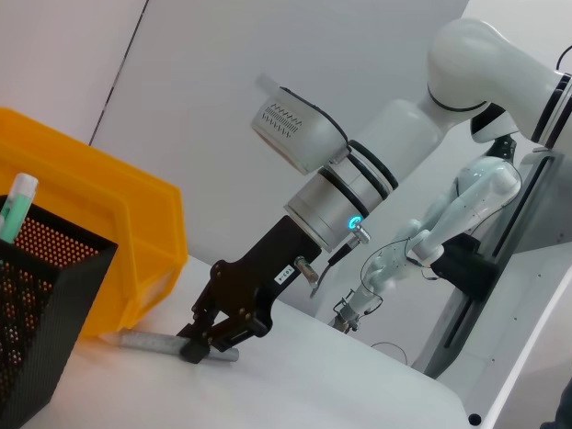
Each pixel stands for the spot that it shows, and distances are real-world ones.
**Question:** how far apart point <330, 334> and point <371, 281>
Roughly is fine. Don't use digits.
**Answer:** One hundred twenty-five centimetres.

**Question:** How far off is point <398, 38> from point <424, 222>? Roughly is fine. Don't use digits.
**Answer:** One hundred forty-six centimetres.

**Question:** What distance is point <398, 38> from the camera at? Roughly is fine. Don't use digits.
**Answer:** Seventy-five centimetres.

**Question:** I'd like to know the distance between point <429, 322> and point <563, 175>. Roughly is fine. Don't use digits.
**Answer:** Eighty-one centimetres.

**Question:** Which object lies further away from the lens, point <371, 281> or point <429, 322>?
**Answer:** Point <429, 322>.

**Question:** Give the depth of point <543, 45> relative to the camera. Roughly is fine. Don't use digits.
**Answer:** Two hundred thirty centimetres.

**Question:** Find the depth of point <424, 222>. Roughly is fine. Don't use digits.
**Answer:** Two hundred thirteen centimetres.

